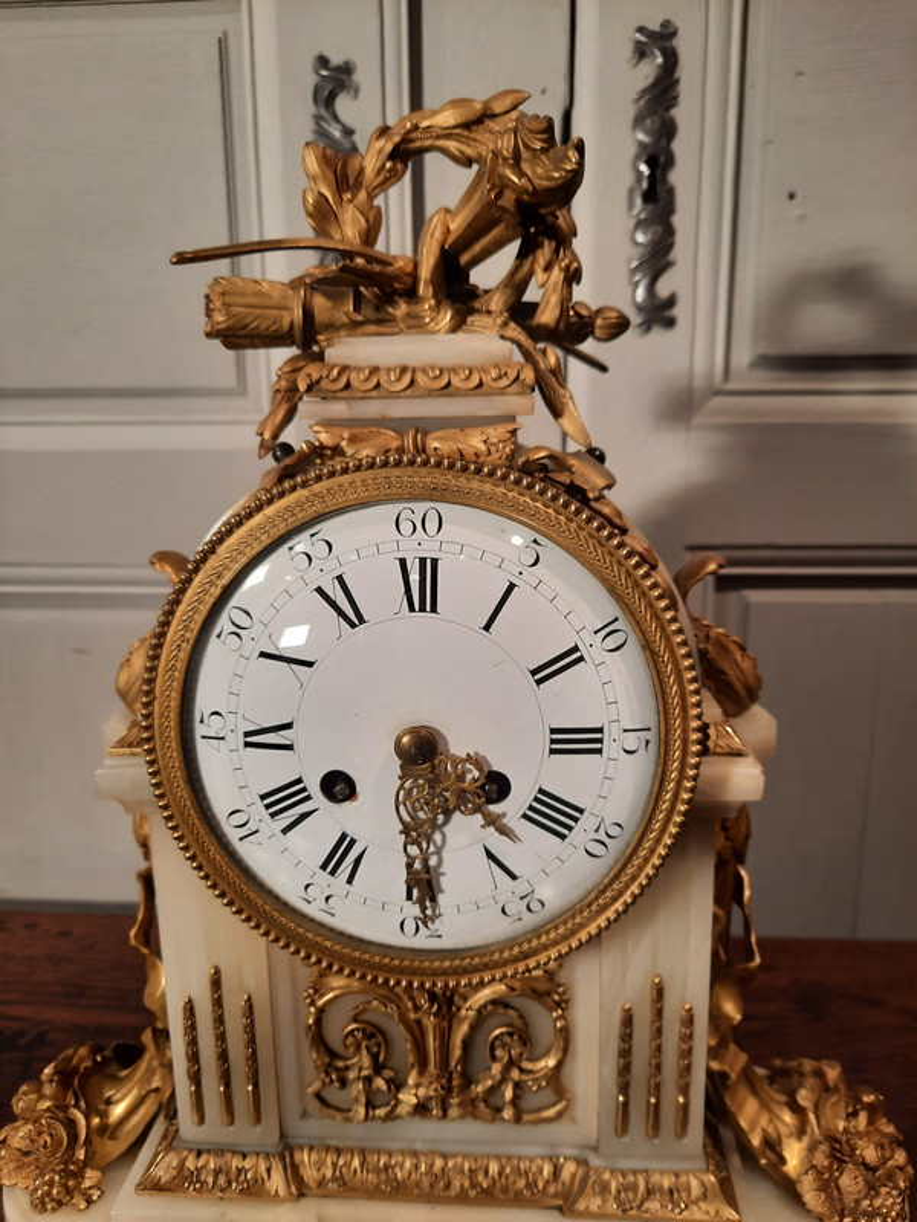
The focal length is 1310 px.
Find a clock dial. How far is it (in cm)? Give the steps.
Pixel: (439, 669)
Edges: (168, 646), (682, 802)
Size in the image = sqrt((682 - 168)^2 + (802 - 646)^2) = 537 px
Real size ≈ 12.9 cm
Distance from the camera = focal length * real size / size in the image = 1310 * 12.9 / 537 = 31.5 cm
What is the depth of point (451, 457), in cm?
30.8
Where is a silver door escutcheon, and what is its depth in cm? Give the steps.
Pixel: (654, 177)
Edges: (645, 333), (667, 19)
Size in the image = sqrt((667 - 645)^2 + (333 - 19)^2) = 315 px
Real size ≈ 10.5 cm
Distance from the camera = focal length * real size / size in the image = 1310 * 10.5 / 315 = 43.7 cm
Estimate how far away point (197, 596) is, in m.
0.314
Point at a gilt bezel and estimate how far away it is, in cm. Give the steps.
Pixel: (486, 497)
Edges: (147, 662), (702, 744)
Size in the image = sqrt((702 - 147)^2 + (744 - 662)^2) = 561 px
Real size ≈ 13.3 cm
Distance from the camera = focal length * real size / size in the image = 1310 * 13.3 / 561 = 31.1 cm
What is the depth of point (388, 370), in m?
0.317
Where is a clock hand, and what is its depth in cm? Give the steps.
Pixel: (434, 804)
Edges: (425, 924), (433, 730)
Size in the image = sqrt((433 - 425)^2 + (924 - 730)^2) = 194 px
Real size ≈ 4.6 cm
Distance from the camera = focal length * real size / size in the image = 1310 * 4.6 / 194 = 31.1 cm
